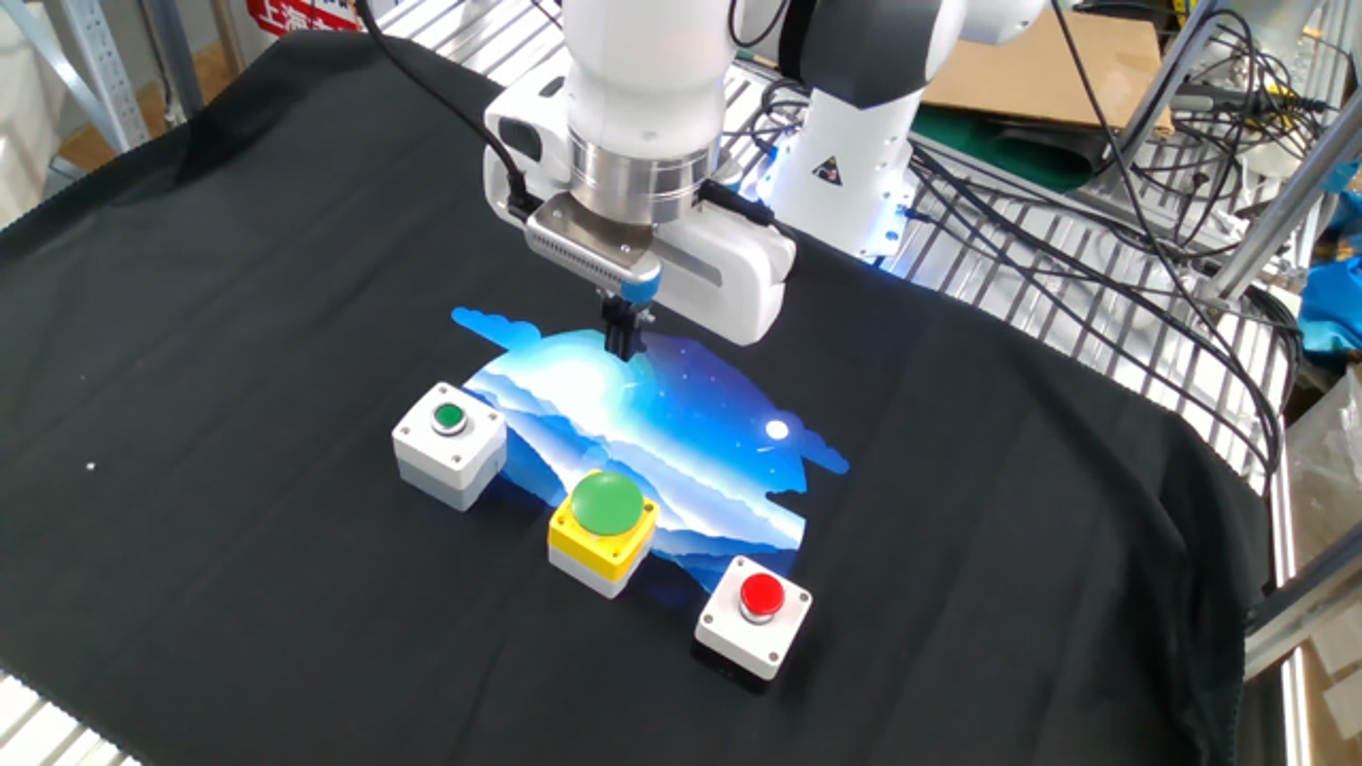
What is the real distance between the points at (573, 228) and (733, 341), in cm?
12.0
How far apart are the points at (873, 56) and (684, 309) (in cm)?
18.7
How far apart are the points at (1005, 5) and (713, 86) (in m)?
0.49
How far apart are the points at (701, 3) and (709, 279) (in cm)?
17.2
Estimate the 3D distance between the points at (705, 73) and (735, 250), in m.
0.11
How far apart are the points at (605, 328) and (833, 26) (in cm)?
26.6
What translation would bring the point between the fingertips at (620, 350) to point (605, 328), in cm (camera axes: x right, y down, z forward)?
-0.9, -1.4, -2.4
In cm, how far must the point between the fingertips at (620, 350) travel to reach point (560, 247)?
10.3
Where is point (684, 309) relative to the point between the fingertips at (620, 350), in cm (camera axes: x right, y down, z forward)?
4.5, -2.1, -10.0
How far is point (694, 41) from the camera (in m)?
0.44
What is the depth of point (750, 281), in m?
0.54
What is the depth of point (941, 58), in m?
0.48
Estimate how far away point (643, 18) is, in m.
0.42
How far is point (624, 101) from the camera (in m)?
0.46
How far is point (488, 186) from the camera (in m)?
0.60
